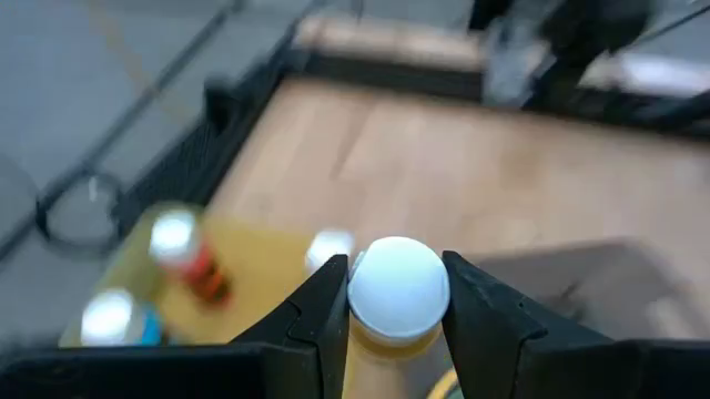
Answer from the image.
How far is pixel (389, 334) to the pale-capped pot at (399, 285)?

As the crow flies, pixel (389, 334) to the pale-capped pot at (399, 285) is 1.2 cm.

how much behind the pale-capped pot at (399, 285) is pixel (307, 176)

How much farther pixel (307, 176) is than the pale-capped pot at (399, 285) from the camera: 32.5 cm.

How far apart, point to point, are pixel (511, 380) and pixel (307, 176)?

The Euclidean distance from pixel (511, 380) to pixel (307, 176) measures 36.5 cm.

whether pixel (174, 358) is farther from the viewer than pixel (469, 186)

nope

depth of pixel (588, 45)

From the lens, pixel (588, 45) is about 38.5 cm away.

